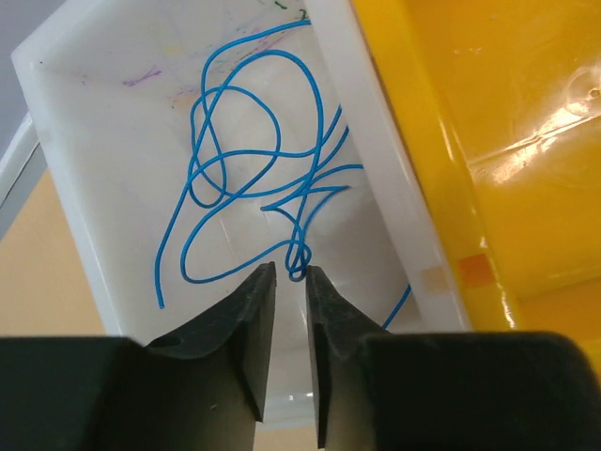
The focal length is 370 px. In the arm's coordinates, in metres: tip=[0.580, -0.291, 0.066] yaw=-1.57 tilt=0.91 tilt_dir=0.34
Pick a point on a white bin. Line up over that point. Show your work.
White bin: at (84, 178)
Going straight down, the gripper lands at: (316, 261)
Gap right in the image: about -0.064 m
Gap up in the image: about 0.036 m
Image right, in the arm's axes = (cos(yaw), sin(yaw)) = (cos(-1.57), sin(-1.57)) = (0.001, -1.000)
Image up, in the arm's axes = (-sin(yaw), cos(yaw)) = (1.000, 0.001)
Move = gap right * image right + gap up * image up = -0.064 * (0.001, -1.000) + 0.036 * (1.000, 0.001) = (0.036, 0.064) m
New position = tip + move = (0.580, -0.291) + (0.036, 0.064) = (0.616, -0.227) m
Length of the move = sqrt(0.036^2 + 0.064^2) = 0.073 m
Lined up before the move (within 0.02 m)? 0.073 >= 0.02, so no
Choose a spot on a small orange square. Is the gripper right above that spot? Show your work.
Small orange square: at (474, 271)
Going straight down, the gripper lands at: (316, 261)
Gap right in the image: about 0.067 m
Gap up in the image: about 0.010 m, ignoring height (the point only appears below the landing spot because of the viewpoint)
Image right, in the arm's axes = (cos(yaw), sin(yaw)) = (cos(-1.57), sin(-1.57)) = (0.001, -1.000)
Image up, in the arm's axes = (-sin(yaw), cos(yaw)) = (1.000, 0.001)
Move = gap right * image right + gap up * image up = 0.067 * (0.001, -1.000) + 0.010 * (1.000, 0.001) = (0.010, -0.067) m
New position = tip + move = (0.580, -0.291) + (0.010, -0.067) = (0.590, -0.358) m
Length of the move = sqrt(0.010^2 + (-0.067)^2) = 0.068 m
Lined up (within 0.02 m)? 0.068 >= 0.02, so no
